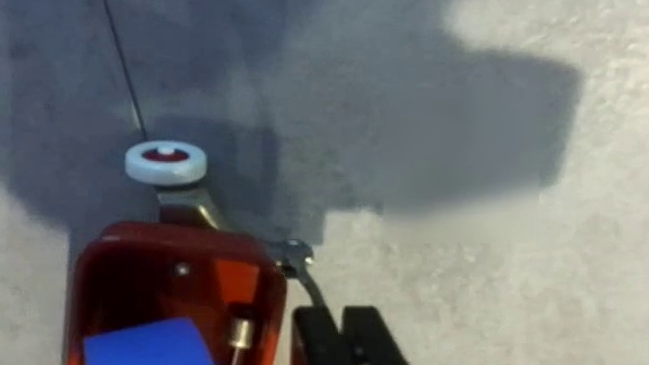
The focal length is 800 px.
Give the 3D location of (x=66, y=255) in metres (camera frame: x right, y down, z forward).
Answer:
(-0.078, 0.022, 0.233)

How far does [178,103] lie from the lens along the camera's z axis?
0.696 ft

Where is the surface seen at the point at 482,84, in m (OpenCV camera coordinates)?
(0.036, -0.023, 0.202)

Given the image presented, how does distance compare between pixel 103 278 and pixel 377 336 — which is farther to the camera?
pixel 103 278

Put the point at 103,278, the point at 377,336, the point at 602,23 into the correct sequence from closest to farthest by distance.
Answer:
the point at 377,336 < the point at 103,278 < the point at 602,23

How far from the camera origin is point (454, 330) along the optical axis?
0.226 m

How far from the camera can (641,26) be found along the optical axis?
19.4 cm

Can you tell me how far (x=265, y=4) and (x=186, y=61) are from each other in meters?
0.025

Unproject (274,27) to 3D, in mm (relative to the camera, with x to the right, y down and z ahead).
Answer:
(-13, -38, 202)

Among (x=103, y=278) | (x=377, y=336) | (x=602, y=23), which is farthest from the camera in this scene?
(x=602, y=23)

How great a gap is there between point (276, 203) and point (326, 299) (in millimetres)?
32

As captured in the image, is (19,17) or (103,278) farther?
(19,17)

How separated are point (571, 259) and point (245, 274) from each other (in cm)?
8.9

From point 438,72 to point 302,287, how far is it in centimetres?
6.7

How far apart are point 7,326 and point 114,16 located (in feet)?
0.358

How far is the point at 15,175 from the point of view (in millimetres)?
225

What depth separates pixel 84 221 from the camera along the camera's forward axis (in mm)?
228

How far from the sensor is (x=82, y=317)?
174 mm

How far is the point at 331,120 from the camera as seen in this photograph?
0.209 metres

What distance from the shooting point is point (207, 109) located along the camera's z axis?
0.212 metres

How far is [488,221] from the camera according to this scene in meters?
0.214

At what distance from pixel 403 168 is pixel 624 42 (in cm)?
5.6
